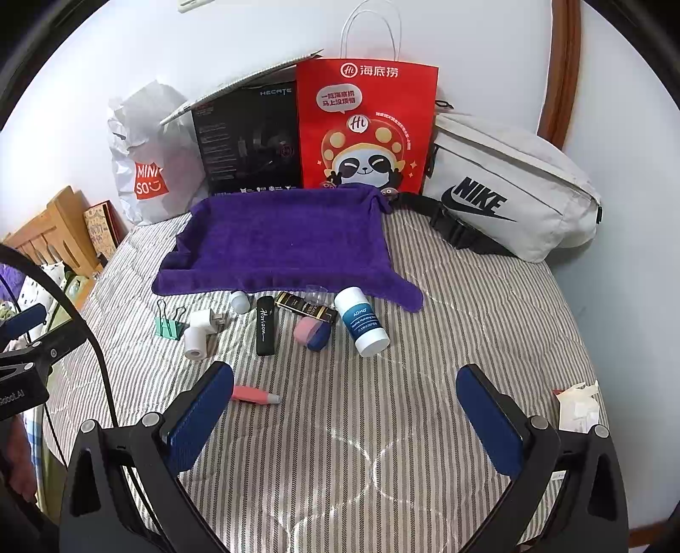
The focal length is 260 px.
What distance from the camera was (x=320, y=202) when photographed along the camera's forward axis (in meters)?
0.453

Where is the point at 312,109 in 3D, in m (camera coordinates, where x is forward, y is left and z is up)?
(0.359, 0.055, 0.299)

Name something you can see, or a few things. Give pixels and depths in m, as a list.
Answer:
- bed (488, 323): 0.308 m

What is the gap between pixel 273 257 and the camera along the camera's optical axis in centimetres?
38.0

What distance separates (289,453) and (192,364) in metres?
0.159

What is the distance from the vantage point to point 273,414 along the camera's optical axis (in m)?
0.237

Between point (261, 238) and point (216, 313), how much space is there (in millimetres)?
150

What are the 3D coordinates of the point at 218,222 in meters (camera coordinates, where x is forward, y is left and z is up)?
(0.441, 0.241, 0.125)

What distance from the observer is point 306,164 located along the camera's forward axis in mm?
439

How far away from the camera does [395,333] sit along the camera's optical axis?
0.302 meters

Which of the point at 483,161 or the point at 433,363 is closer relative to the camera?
the point at 433,363

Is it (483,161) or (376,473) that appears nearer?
(376,473)

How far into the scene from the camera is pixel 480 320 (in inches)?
12.31

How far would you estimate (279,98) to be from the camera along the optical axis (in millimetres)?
349

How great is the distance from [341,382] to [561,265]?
54.7 centimetres

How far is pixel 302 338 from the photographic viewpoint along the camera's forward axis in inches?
11.17

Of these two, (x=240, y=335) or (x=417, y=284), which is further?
(x=417, y=284)

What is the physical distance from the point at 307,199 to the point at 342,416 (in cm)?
36.5
